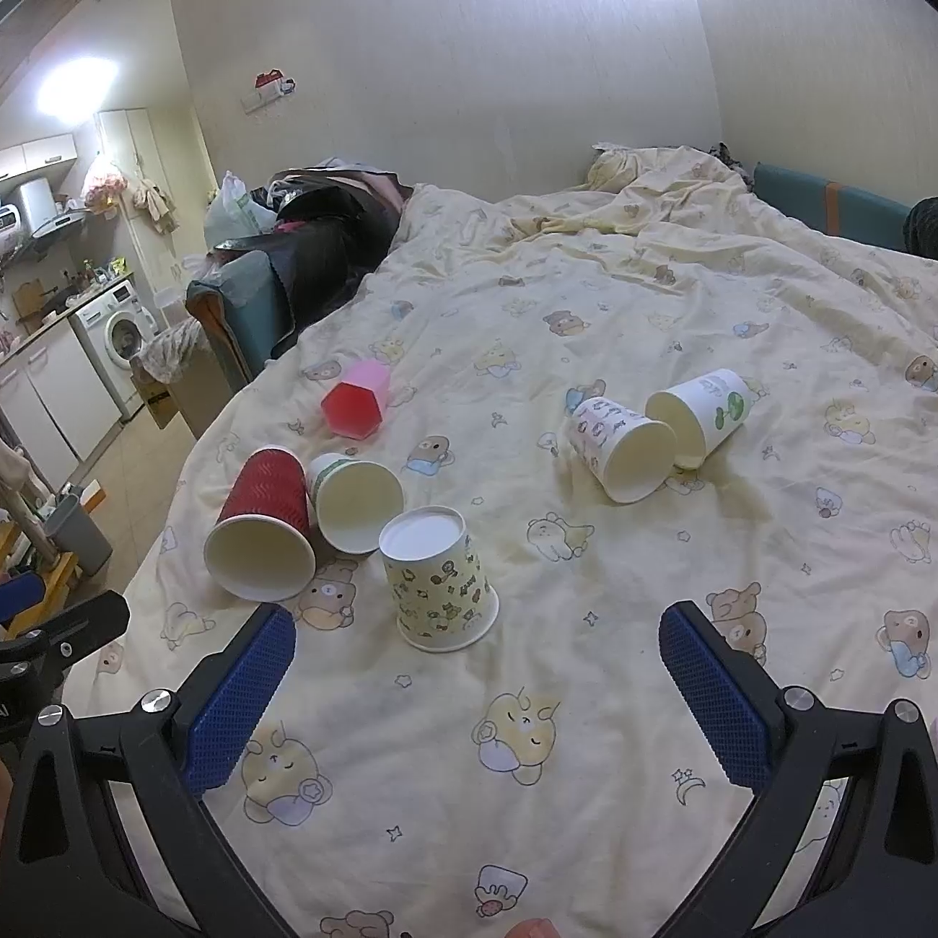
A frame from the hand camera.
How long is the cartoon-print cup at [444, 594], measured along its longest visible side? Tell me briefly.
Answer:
3.6 inches.
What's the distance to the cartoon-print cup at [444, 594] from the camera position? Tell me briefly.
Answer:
Around 9.7 inches.
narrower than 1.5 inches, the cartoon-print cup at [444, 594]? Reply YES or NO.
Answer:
NO
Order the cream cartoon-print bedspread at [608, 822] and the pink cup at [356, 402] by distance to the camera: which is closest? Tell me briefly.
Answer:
That's the cream cartoon-print bedspread.
